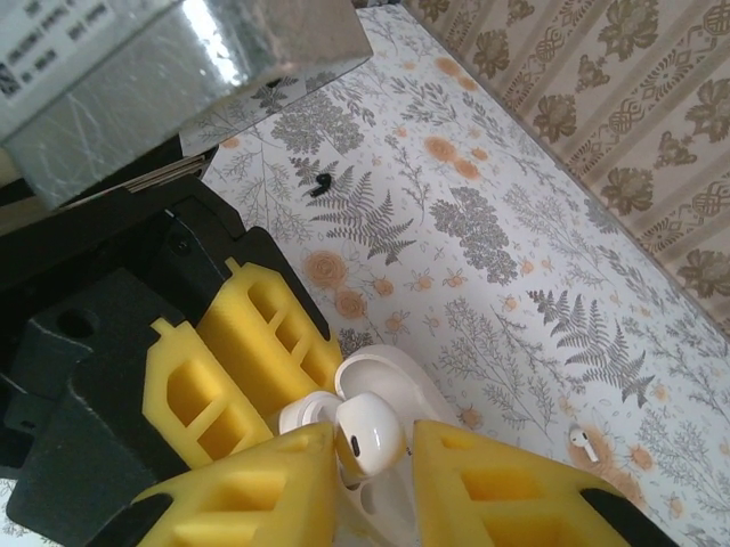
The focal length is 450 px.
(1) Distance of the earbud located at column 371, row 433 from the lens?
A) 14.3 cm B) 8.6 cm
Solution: B
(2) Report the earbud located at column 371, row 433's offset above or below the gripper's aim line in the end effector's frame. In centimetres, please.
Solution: up by 0.7 cm
